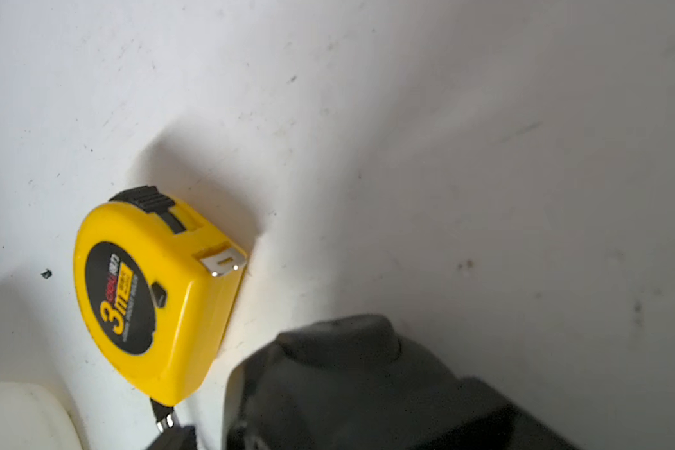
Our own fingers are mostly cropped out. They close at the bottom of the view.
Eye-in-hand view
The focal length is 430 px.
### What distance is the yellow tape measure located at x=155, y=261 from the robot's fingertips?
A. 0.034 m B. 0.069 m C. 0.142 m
B

